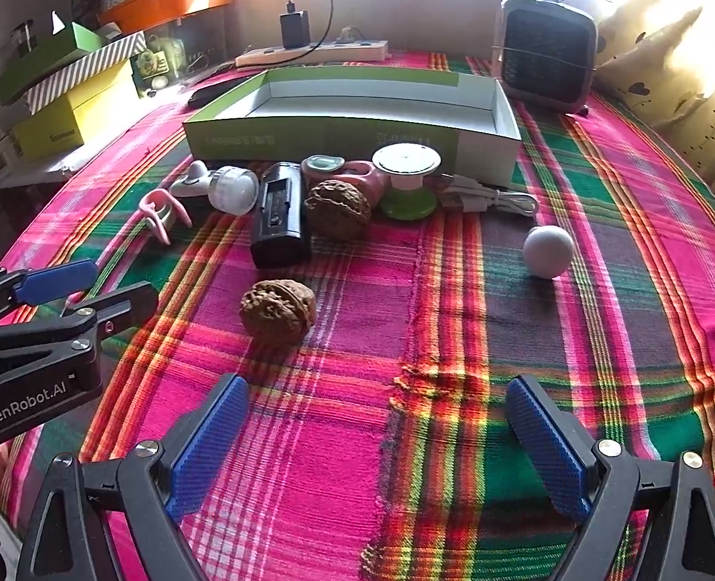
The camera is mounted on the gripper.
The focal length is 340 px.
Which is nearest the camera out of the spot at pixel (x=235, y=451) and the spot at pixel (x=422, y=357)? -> the spot at pixel (x=235, y=451)
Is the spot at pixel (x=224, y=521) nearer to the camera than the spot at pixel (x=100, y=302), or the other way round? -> the spot at pixel (x=224, y=521)
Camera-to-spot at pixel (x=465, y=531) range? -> 8.3 cm
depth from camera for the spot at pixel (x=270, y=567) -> 7.8 cm
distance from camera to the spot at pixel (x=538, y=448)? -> 7.9 cm
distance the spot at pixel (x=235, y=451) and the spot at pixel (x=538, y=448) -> 9.9 cm
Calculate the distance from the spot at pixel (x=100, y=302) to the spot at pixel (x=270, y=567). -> 12.0 cm
